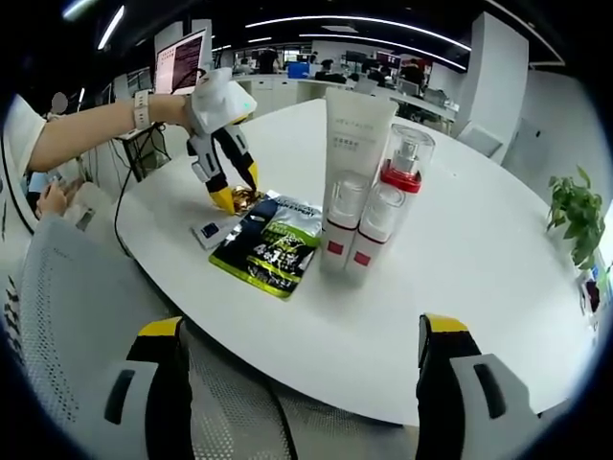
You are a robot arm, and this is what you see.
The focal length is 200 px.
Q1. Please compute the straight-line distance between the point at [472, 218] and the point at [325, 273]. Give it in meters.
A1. Roughly 0.357 m.

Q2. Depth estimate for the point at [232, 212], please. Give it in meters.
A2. The depth is 0.292 m.

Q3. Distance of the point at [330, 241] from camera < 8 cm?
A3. no

